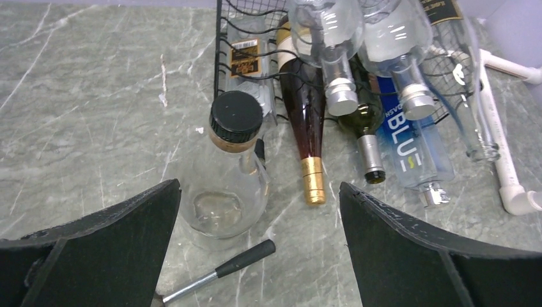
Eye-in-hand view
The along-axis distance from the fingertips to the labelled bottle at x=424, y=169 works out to 6.0 inches.
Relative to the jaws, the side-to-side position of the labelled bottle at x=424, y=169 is 8.8 inches to the right.
